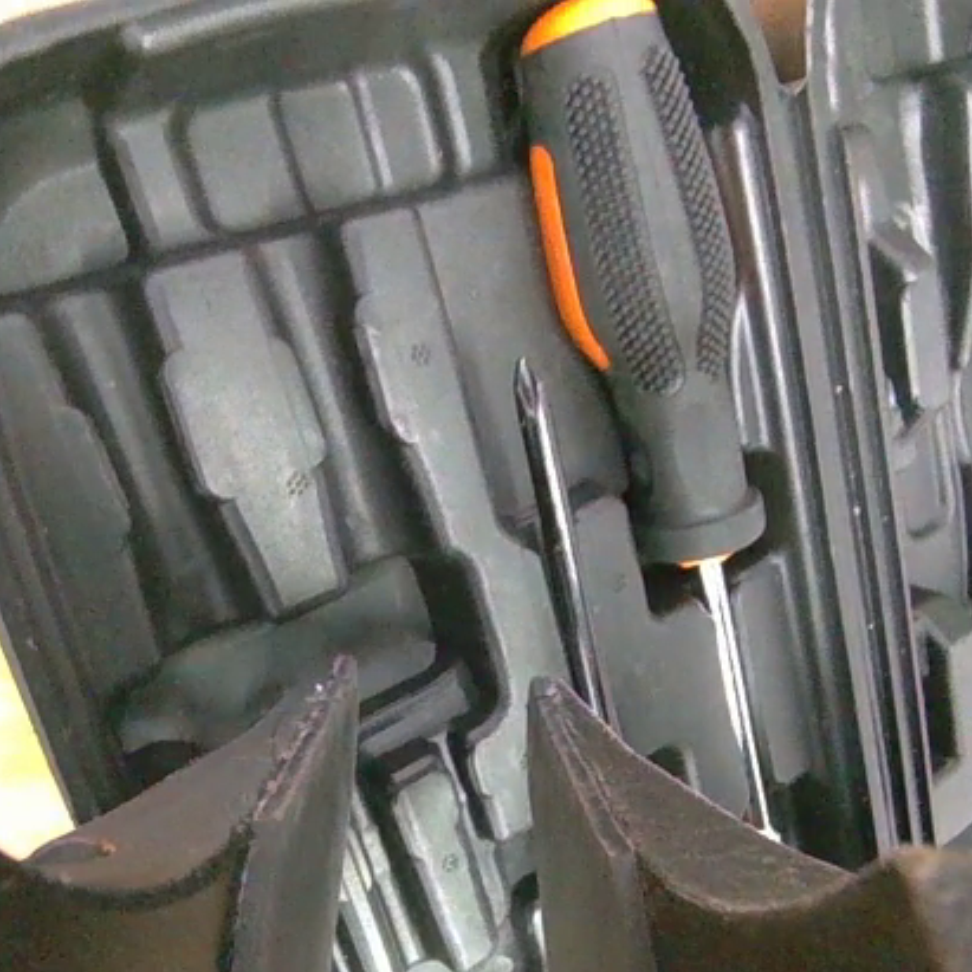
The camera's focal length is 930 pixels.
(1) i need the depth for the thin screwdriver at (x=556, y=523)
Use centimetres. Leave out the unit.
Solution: 15.8
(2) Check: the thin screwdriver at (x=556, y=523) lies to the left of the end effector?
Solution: No
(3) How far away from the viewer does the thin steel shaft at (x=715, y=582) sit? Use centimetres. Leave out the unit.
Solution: 17.9
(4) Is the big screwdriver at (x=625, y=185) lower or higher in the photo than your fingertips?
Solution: Higher
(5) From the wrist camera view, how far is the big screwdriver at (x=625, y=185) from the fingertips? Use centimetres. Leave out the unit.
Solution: 8.5
